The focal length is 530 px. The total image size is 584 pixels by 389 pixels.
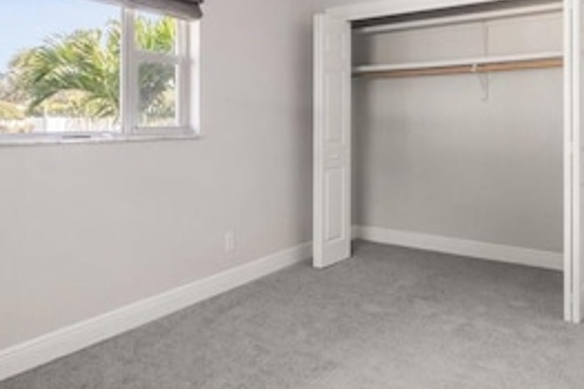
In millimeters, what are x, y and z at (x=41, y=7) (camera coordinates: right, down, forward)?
(-1305, -971, 2532)

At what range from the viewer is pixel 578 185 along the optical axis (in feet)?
10.6

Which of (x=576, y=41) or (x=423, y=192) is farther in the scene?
(x=423, y=192)

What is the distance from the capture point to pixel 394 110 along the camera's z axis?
5029 millimetres

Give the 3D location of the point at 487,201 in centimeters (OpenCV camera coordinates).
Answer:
(161, 0, 468)

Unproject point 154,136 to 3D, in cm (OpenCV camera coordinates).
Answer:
(-85, -37, 314)

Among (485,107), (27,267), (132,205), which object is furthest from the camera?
(485,107)

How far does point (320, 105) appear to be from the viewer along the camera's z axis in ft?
13.7

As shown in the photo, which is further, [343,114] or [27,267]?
[343,114]

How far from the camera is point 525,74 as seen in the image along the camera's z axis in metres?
4.38

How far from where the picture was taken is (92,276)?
2.87 meters

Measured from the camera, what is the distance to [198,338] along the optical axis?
9.82 feet

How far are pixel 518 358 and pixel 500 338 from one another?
23 centimetres

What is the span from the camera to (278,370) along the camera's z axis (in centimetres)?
268

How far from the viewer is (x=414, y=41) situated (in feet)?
15.8

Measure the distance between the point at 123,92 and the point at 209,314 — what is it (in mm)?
1436

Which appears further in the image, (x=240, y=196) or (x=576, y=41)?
(x=240, y=196)

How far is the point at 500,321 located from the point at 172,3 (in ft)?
8.89

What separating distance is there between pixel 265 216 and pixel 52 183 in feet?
6.10

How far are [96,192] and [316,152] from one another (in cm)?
189

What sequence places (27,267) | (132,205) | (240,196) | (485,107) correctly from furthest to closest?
(485,107) > (240,196) > (132,205) > (27,267)

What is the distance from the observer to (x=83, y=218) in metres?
2.78

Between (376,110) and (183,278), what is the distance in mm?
2611
